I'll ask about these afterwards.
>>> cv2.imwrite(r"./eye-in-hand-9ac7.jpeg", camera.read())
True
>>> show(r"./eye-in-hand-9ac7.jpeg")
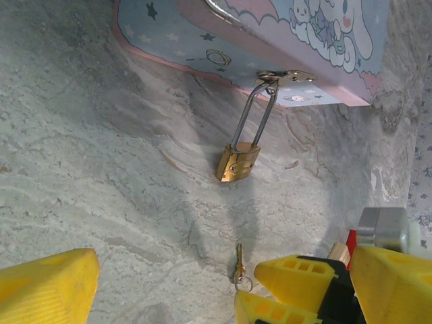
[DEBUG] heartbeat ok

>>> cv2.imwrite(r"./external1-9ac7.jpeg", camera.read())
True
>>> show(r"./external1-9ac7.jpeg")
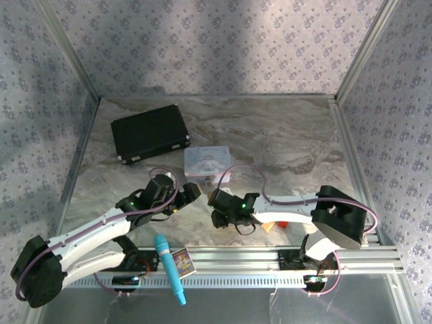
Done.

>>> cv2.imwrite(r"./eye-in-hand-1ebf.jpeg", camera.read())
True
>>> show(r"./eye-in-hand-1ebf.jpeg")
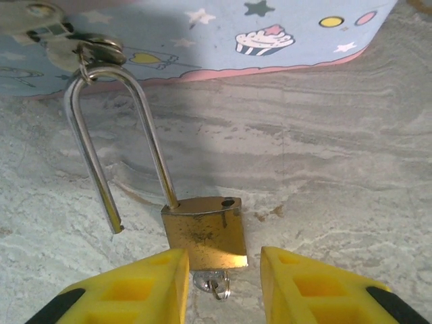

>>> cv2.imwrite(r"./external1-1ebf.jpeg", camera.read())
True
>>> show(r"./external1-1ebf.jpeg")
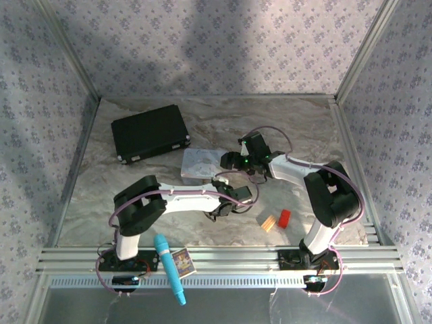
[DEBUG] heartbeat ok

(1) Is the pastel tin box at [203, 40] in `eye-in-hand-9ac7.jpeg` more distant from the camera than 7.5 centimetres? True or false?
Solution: True
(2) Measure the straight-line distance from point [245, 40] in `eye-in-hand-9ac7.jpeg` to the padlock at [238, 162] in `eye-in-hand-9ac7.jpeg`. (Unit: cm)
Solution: 9.1 centimetres
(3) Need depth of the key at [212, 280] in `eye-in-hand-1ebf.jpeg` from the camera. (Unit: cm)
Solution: 10.5 centimetres
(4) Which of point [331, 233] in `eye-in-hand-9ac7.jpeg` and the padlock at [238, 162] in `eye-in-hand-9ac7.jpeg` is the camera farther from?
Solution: Point [331, 233] in `eye-in-hand-9ac7.jpeg`
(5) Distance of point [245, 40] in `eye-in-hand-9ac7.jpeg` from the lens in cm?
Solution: 10.8 centimetres
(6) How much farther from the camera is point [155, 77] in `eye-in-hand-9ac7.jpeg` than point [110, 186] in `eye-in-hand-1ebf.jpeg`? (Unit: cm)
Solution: 3.3 centimetres
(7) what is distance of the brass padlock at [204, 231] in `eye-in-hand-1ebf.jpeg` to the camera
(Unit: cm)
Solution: 9.4 centimetres
